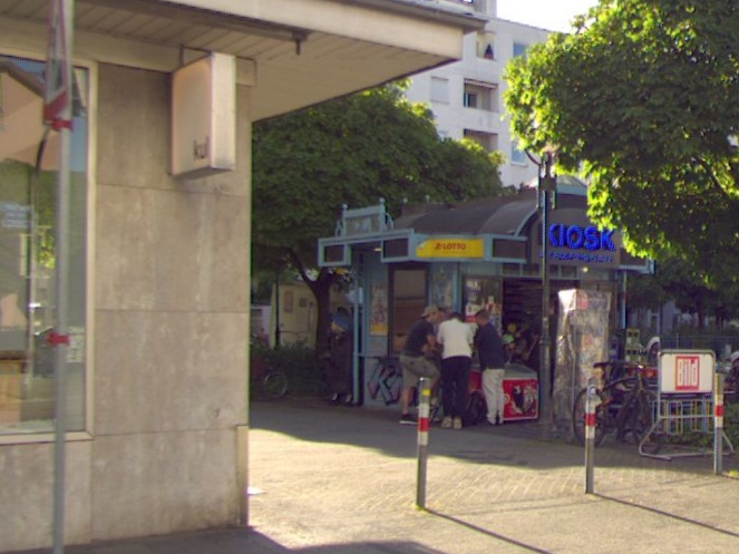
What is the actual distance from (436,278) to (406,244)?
45.4 inches

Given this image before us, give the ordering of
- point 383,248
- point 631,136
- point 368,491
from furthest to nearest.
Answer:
point 383,248, point 631,136, point 368,491

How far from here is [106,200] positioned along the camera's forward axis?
280 inches

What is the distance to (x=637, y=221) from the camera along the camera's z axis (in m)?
12.5

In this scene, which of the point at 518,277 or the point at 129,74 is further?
the point at 518,277

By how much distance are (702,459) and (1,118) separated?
279 inches

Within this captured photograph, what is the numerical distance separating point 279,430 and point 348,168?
7.25 m

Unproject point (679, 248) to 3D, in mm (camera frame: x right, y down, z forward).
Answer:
(4049, -384, 14095)

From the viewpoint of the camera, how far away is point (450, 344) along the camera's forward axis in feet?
50.9

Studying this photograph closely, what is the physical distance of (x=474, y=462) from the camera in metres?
10.6

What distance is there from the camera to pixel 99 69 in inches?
280

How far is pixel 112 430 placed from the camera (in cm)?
707

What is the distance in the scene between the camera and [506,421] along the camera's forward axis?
1623cm

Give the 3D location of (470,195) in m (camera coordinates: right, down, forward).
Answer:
(2.09, -1.57, 22.41)

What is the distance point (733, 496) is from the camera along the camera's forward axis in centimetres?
864

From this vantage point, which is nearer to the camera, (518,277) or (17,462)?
(17,462)

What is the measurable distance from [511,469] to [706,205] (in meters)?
4.44

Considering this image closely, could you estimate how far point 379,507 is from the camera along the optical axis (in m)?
8.17

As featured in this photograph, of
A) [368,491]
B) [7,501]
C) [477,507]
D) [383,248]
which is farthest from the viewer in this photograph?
[383,248]

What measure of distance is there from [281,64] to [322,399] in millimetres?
13643

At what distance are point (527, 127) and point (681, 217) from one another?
6.67 feet

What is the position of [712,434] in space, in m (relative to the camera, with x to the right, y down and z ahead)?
(3.86, 1.70, 11.99)
